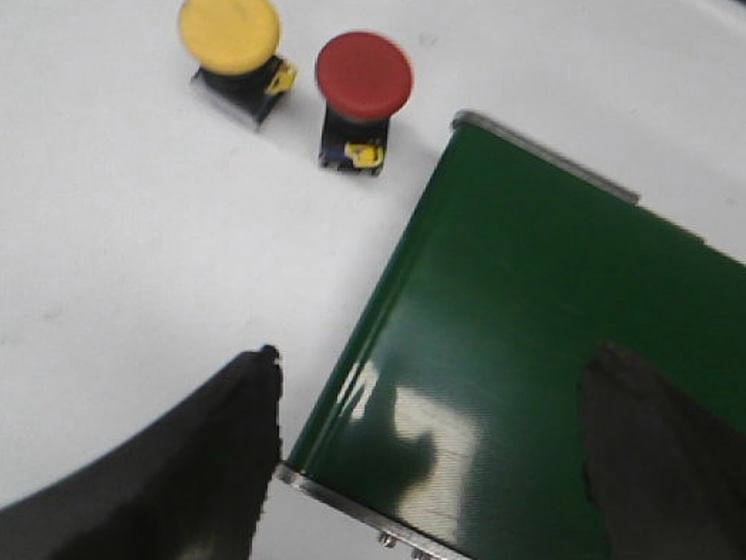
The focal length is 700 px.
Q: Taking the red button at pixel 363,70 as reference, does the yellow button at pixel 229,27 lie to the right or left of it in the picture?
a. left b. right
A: a
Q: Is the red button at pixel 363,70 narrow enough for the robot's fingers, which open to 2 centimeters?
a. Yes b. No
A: b
